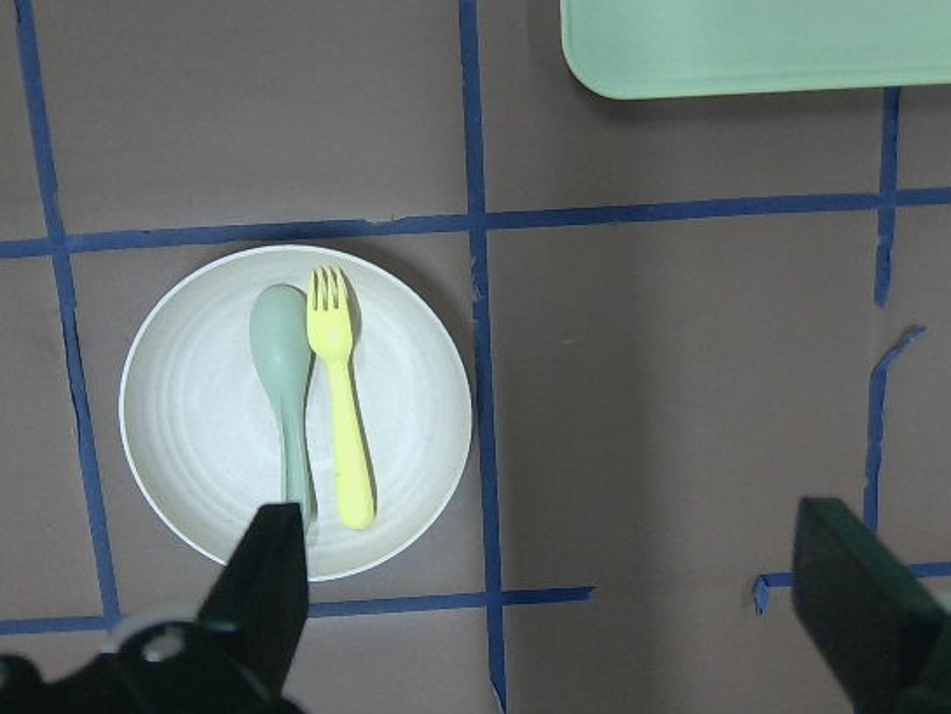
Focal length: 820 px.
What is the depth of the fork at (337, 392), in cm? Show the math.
Physical size ≈ 15.4 cm
Edges: (321, 267), (355, 527)
Size in the image = √((355 - 321)² + (527 - 267)²) = 262 px
Depth = focal length × physical size / size in the image = 820 × 15.4 / 262 = 48.2 cm
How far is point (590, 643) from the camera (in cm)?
51.9
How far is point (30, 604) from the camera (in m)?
0.502
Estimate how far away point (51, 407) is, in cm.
47.9
